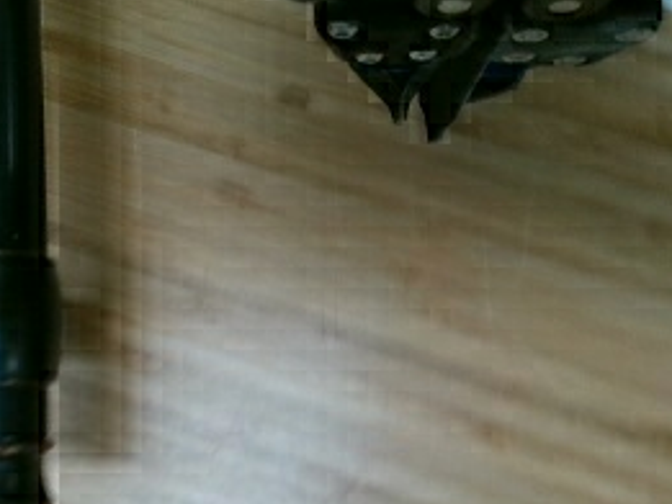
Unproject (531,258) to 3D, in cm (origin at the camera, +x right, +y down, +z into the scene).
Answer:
(6.0, 0.2, 25.2)

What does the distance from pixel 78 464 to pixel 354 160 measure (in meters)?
0.126

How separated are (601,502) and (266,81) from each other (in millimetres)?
164

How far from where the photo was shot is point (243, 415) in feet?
0.780

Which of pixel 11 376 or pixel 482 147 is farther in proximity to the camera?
pixel 482 147

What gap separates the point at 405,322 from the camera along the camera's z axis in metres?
0.246

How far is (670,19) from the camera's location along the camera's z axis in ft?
0.871

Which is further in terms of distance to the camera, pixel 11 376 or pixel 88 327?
pixel 88 327

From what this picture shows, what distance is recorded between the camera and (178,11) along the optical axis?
0.842 ft

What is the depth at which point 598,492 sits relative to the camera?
0.242 m

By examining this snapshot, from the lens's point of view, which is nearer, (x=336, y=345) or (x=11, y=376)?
(x=11, y=376)

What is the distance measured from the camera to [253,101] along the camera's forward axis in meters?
0.254

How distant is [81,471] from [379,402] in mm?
92

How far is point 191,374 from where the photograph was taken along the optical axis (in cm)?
23.9

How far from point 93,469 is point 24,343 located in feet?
0.260

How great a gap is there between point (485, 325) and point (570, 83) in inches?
3.24

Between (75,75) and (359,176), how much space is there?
97 millimetres

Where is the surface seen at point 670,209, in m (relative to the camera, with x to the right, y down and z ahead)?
(0.103, -0.013, 0.258)

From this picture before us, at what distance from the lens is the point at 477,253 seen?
251mm

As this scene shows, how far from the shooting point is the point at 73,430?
9.18 inches

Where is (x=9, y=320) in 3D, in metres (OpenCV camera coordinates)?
(-0.070, 0.015, 0.166)
